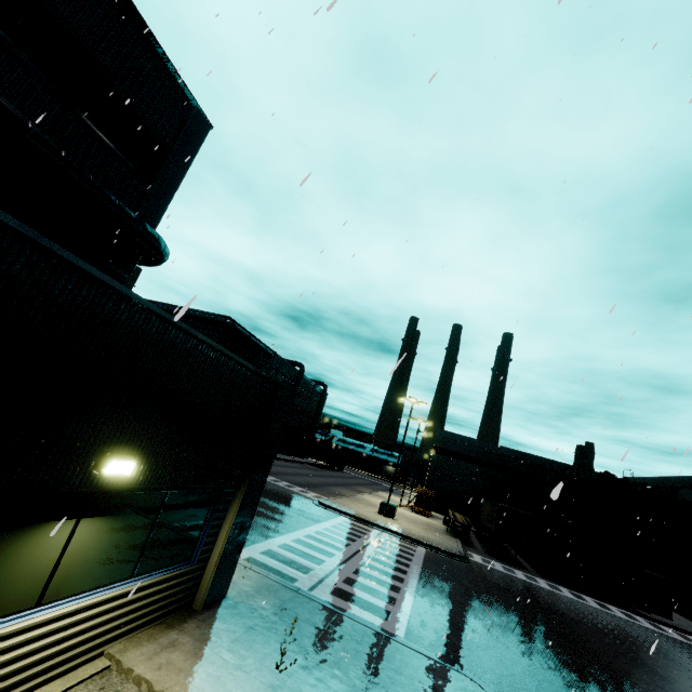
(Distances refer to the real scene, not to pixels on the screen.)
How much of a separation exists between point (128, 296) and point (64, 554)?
11.5ft

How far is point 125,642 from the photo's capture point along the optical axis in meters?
5.65

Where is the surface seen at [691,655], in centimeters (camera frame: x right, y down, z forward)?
(1715, 1537, 1717)

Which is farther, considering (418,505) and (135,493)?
(418,505)

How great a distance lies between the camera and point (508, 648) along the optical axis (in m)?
11.0

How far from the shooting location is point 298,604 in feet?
28.9

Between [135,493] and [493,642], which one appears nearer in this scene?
[135,493]

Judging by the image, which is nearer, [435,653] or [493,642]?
[435,653]

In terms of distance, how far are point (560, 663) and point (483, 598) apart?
4.56 meters

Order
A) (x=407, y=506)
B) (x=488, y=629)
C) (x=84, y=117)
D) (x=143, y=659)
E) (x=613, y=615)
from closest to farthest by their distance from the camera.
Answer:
(x=143, y=659) < (x=84, y=117) < (x=488, y=629) < (x=613, y=615) < (x=407, y=506)

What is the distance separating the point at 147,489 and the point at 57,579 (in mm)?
1394

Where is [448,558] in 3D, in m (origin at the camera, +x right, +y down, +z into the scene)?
(6.34, 13.19, 21.48)

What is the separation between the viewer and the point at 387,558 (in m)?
17.0

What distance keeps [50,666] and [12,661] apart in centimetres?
67

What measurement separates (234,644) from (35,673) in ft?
10.2

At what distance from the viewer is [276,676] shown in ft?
19.7

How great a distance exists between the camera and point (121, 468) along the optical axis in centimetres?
479

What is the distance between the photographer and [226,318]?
42688mm

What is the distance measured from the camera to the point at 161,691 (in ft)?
16.3

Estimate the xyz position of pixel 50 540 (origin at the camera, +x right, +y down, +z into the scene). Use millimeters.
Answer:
(-3749, 2461, 4387)

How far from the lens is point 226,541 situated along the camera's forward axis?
24.8 feet

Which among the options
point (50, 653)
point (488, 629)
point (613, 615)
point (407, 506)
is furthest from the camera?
point (407, 506)

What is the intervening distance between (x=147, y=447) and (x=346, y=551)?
13.4 metres
